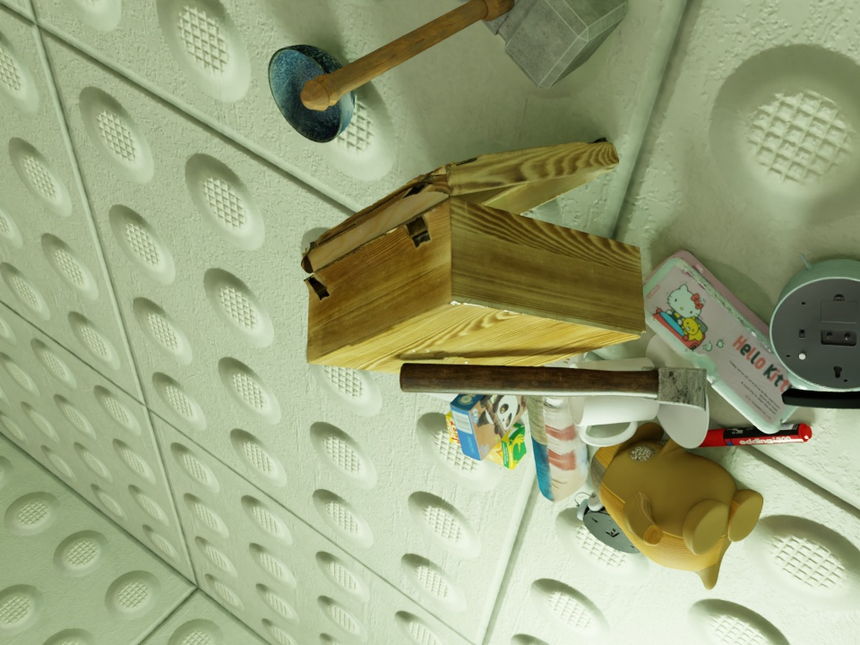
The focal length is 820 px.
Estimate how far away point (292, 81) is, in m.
0.941
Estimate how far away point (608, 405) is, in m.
0.931
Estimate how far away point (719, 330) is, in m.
0.804
